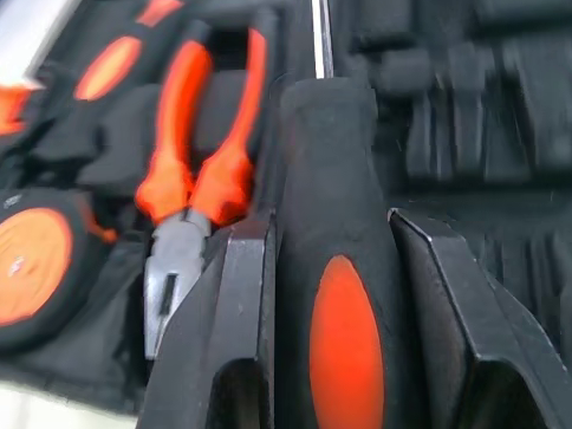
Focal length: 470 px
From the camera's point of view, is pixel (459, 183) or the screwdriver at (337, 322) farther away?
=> pixel (459, 183)
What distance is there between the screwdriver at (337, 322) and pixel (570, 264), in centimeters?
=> 8.6
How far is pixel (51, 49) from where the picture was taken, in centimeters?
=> 24.4
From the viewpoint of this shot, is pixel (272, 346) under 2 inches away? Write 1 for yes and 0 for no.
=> 0
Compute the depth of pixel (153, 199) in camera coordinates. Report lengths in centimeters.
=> 17.3
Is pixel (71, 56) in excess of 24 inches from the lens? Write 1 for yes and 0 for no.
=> 0
